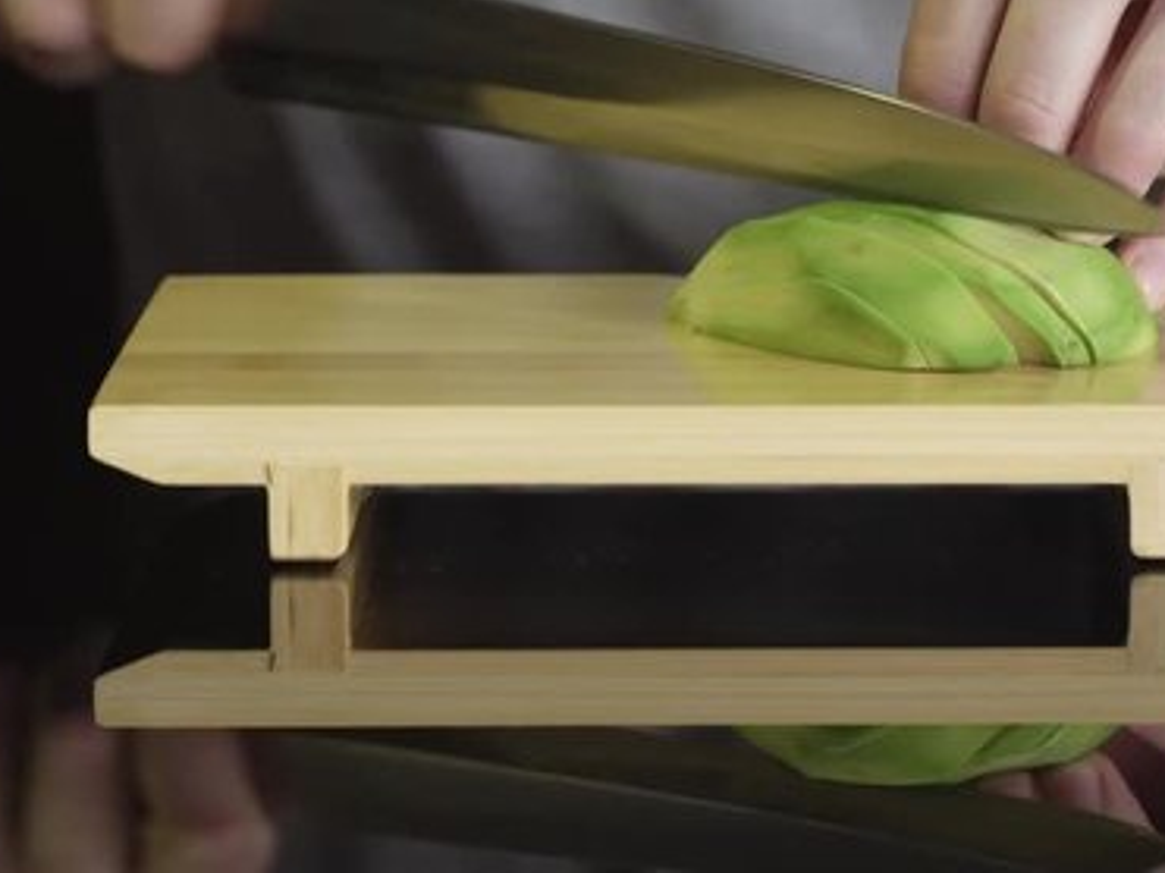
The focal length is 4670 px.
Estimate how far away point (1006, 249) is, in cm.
96.2
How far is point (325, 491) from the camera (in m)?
0.922
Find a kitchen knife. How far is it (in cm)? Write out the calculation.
Pixel: (632, 95)
Opposite edges: (227, 20), (1150, 208)
Size in pixels = sqrt((1150 - 227)^2 + (208 - 20)^2) = 942 px
True size: about 19.1 cm
Distance from the camera = focal length * true size / size in pixels = 4670 * 19.1 / 942 = 94.7 cm
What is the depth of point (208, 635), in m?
0.882
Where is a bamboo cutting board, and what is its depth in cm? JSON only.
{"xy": [701, 406], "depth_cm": 92.2}
